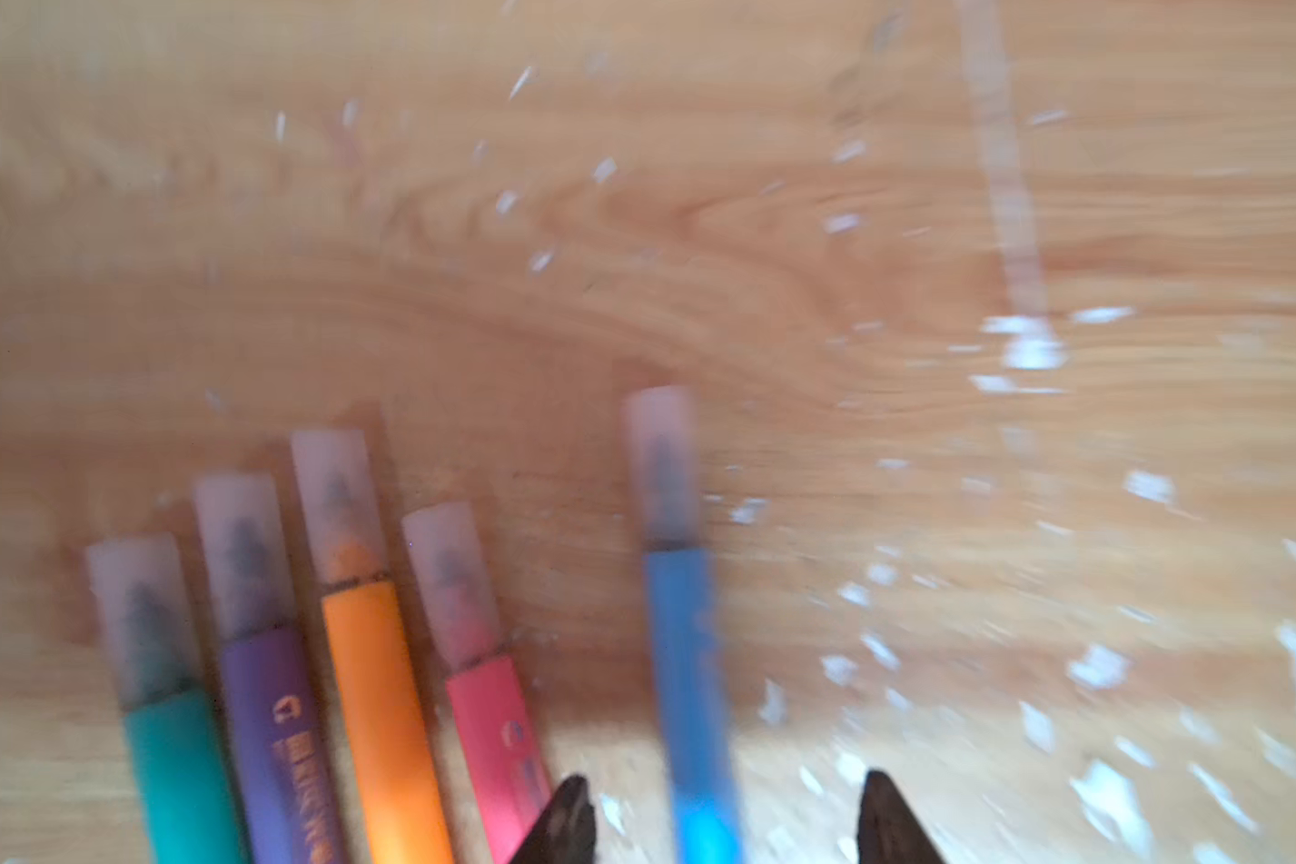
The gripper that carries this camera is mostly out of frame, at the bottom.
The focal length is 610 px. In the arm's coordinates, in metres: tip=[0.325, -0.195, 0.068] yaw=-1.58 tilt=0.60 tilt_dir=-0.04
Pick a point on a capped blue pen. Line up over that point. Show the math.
Capped blue pen: pixel (683, 655)
Going straight down, the gripper lands at: (703, 730)
Gap right in the image ≈ -0.005 m
Gap up in the image ≈ 0.016 m
Image right, in the arm's axes = (cos(yaw), sin(yaw)) = (cos(-1.58), sin(-1.58)) = (-0.009, -1.000)
Image up, in the arm's axes = (-sin(yaw), cos(yaw)) = (1.000, -0.009)
Move = gap right × image right + gap up × image up = -0.005 × (-0.009, -1.000) + 0.016 × (1.000, -0.009) = (0.016, 0.005) m
Goal = tip + move = (0.325, -0.195) + (0.016, 0.005) = (0.341, -0.190) m
Distance to move = √(0.016² + 0.005²) = 0.017 m
Lined up before the move (within 0.02 m)? 0.017 < 0.02, so yes
